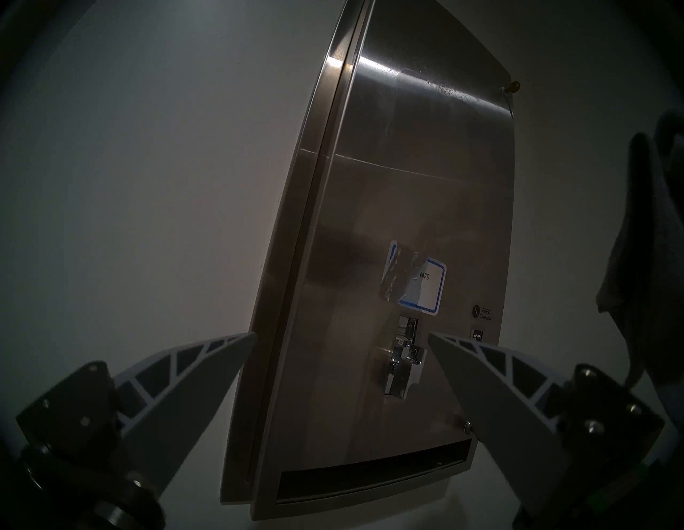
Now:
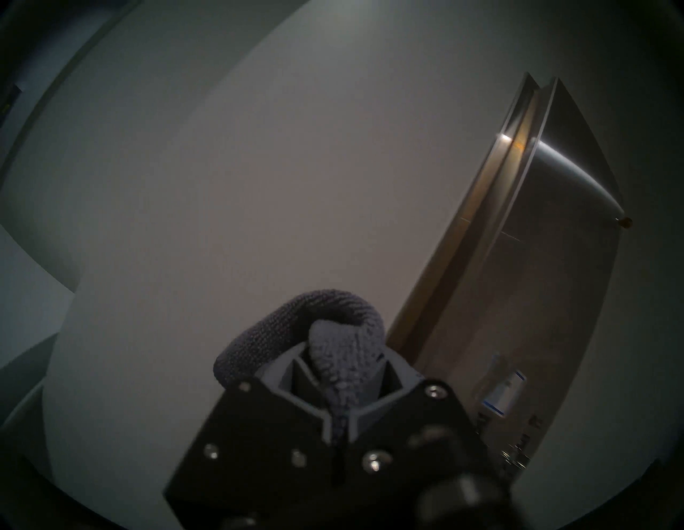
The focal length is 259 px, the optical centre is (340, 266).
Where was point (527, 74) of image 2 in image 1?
out of view
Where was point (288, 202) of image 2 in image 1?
[97, 149]
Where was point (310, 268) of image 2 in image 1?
[140, 212]
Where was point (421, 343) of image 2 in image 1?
[298, 256]
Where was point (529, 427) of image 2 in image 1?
[475, 320]
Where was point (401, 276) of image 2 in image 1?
[260, 194]
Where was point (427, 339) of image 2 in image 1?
[301, 248]
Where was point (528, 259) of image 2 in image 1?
[395, 134]
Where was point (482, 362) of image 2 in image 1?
[379, 256]
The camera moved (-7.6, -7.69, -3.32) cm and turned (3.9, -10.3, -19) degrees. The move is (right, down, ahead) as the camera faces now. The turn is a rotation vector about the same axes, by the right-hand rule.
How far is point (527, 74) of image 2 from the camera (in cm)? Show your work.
Match in image 1: out of view, so can't triangulate
Depth ≈ 34.3 cm
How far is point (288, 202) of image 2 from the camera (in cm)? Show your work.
Match in image 1: (97, 149)
Lens distortion: too large to triangulate
Depth ≈ 24.1 cm
